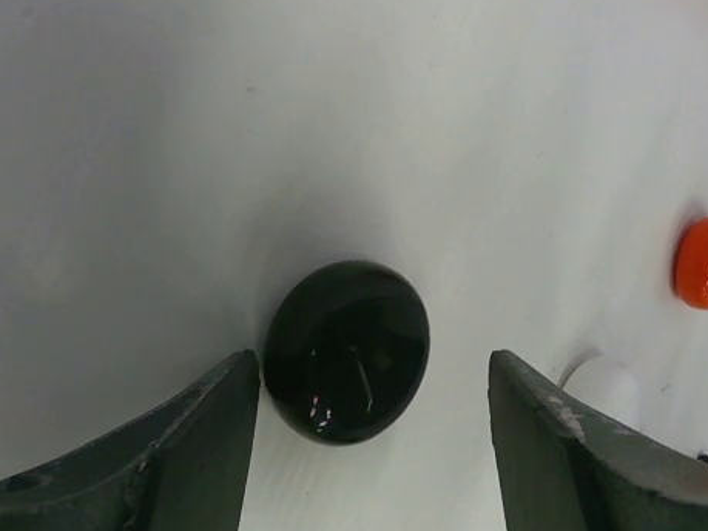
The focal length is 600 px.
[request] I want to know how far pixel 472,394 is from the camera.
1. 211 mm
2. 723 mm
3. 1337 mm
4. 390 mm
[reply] 1
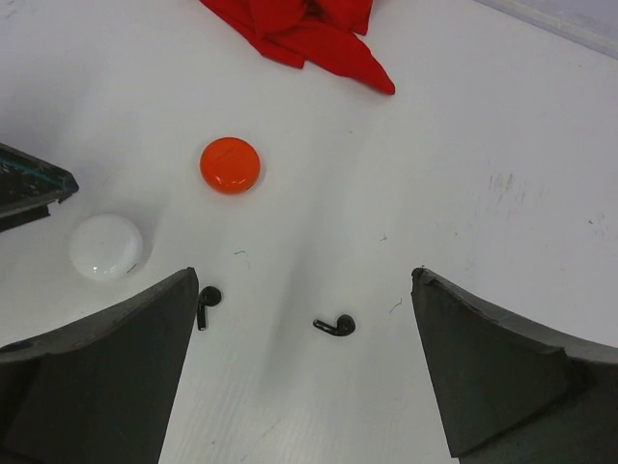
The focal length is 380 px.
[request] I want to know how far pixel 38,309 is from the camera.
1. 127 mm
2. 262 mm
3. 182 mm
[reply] 2
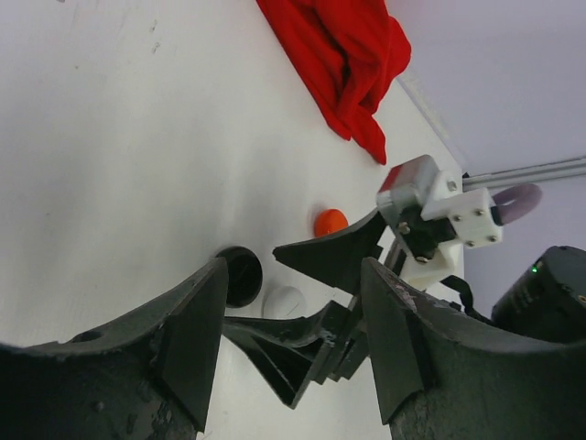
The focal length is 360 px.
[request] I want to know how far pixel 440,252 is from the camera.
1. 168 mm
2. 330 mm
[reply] 1
